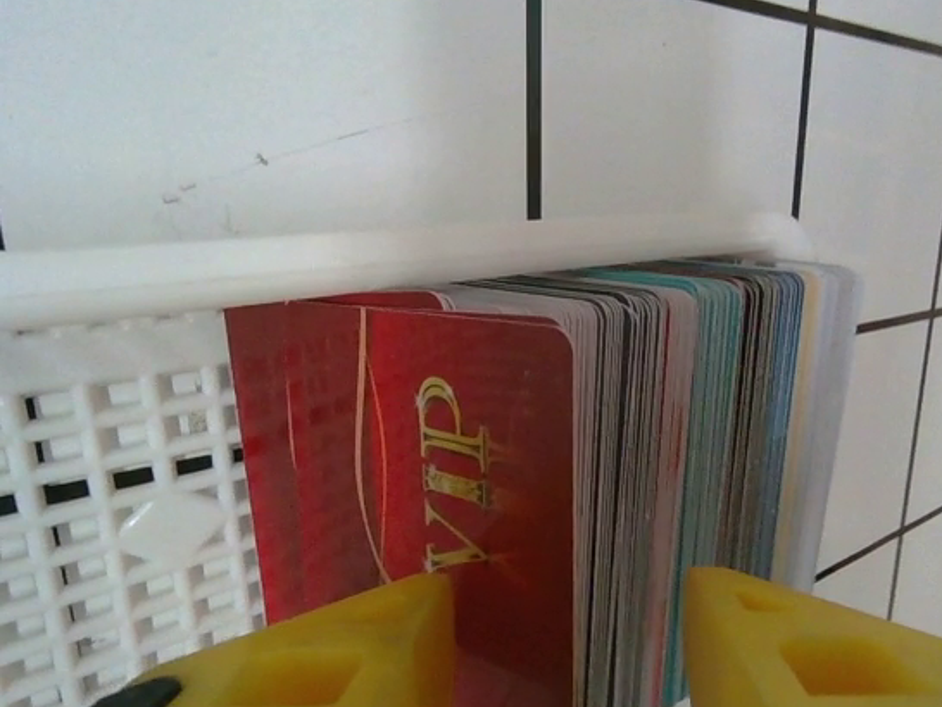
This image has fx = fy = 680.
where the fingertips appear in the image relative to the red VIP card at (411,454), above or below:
below
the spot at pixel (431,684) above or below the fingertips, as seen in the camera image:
below
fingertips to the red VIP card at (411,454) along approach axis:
15 mm
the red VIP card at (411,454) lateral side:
left
